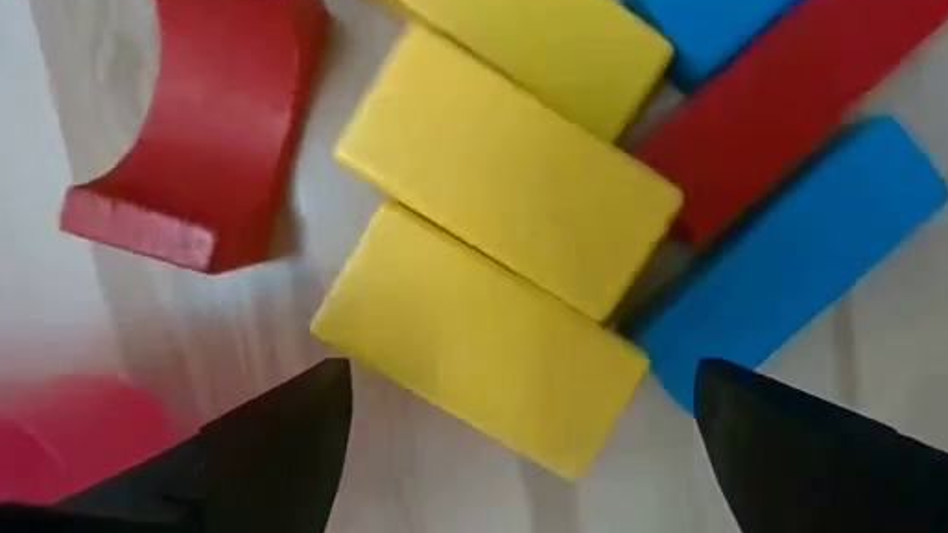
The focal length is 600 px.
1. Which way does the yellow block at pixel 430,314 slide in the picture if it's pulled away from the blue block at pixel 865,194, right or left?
left
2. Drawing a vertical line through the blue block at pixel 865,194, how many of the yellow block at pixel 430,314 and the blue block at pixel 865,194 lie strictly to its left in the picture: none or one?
one
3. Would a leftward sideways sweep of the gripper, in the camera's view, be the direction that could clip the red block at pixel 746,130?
no
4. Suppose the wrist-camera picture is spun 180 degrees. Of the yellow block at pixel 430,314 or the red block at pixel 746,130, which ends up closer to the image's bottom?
the red block
